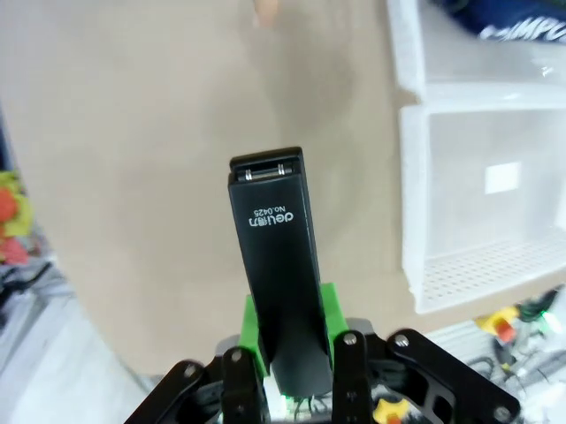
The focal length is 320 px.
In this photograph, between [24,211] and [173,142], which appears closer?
[173,142]

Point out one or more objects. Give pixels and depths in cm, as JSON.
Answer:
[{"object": "stapler", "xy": [275, 256], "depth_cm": 11.7}]

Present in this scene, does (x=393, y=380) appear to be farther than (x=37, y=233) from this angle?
No

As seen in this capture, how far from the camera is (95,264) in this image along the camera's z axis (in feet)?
1.168

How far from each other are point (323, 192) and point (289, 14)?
7.00 inches

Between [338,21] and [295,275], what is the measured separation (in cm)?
24.3

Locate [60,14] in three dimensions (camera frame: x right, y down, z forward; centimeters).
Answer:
(-22.9, -20.8, 22.2)

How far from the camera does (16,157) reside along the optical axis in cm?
28.7

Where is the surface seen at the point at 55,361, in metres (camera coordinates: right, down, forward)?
(-1.035, 0.655, 1.083)

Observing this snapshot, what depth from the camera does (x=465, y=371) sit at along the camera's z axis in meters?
0.080

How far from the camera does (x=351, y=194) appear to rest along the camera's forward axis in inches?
12.99

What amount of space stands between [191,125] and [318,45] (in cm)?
14.1

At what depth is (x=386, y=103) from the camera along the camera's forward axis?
0.288m

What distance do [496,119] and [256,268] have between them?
0.328 m

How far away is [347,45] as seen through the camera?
0.262 m

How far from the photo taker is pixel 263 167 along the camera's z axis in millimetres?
119

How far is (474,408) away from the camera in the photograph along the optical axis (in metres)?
0.066

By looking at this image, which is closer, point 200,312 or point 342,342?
point 342,342
